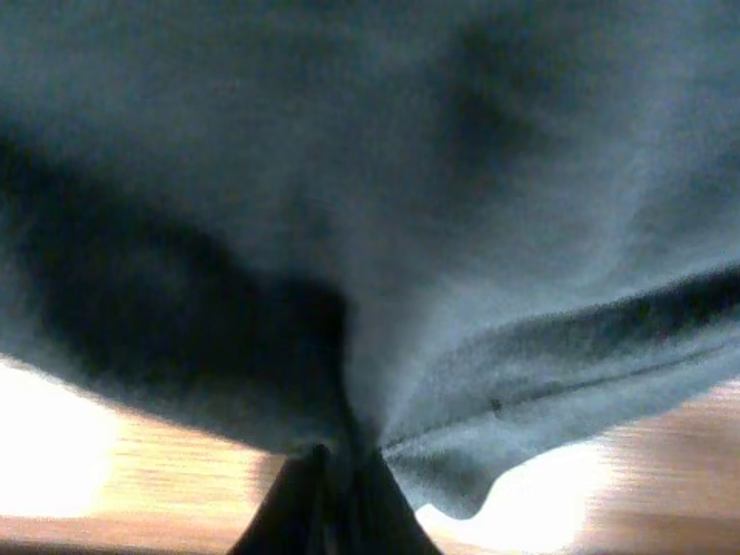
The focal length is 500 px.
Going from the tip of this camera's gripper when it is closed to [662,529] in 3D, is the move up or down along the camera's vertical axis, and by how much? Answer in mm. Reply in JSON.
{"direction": "down", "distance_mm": 25}

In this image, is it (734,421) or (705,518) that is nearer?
(734,421)

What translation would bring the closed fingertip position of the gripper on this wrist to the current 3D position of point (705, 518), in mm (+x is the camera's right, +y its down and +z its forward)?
(85, 21, 26)

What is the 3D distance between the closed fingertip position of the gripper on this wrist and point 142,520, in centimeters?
5.3

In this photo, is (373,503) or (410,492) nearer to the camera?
(373,503)

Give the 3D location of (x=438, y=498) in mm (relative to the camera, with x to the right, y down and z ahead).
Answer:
(15, 48, 109)

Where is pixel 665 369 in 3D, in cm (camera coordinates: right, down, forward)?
(5.1, 1.6, 9.0)

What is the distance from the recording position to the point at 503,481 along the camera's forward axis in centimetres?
10.8

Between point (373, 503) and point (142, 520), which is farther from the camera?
point (142, 520)

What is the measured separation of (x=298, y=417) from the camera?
0.088 metres

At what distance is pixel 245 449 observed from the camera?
0.097m

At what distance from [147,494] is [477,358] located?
7.6 centimetres

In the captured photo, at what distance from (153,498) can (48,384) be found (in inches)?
1.52

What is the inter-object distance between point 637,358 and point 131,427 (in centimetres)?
9.2

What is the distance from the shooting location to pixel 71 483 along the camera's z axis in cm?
10.2

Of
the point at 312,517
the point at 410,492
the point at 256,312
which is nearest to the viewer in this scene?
the point at 312,517

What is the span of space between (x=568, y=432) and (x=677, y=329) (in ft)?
0.092

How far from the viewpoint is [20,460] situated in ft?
0.316

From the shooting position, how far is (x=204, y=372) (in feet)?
0.280

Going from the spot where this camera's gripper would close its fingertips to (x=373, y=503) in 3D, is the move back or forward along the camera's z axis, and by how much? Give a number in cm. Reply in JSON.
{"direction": "back", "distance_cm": 2.9}

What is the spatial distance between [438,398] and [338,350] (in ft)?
0.068

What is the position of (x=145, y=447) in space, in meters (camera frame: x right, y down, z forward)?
(-0.044, 0.034, 0.095)

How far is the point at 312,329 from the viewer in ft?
0.281

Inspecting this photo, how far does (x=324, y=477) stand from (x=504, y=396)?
0.037 meters

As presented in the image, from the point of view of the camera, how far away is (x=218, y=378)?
0.085 meters

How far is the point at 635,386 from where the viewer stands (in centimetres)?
9.2

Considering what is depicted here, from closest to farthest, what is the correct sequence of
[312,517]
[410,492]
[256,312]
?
1. [312,517]
2. [256,312]
3. [410,492]
